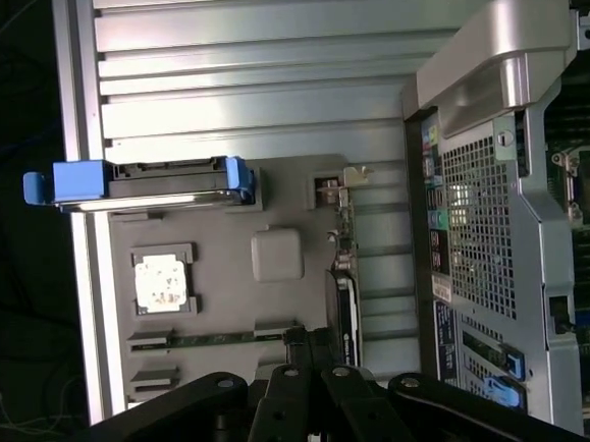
Question: Depth estimate for the CPU near (158, 283), please. Report lengths in m.
Answer: About 0.345 m.

Question: Compare the RAM stick near (214, 339) with the spot at (79, 409): which one is closer to the camera?
Answer: The RAM stick near (214, 339).

Question: Please tell me the depth of the spot at (492, 310) as seen from the camera. Report lengths in m.
Answer: About 0.259 m.

Question: Does the spot at (479, 122) lie farther from the camera than the spot at (249, 314)?
Answer: Nope.

Question: How far into the scene is the spot at (234, 18), counting from the camera? Report lengths in m.
Answer: About 0.363 m.

Question: Does the spot at (139, 283) fall at a range of less than 0.1 m from the camera?
Answer: Nope.

Question: Tell me the distance between the camera and the spot at (582, 131). Report lengths in m.
Answer: About 0.358 m.

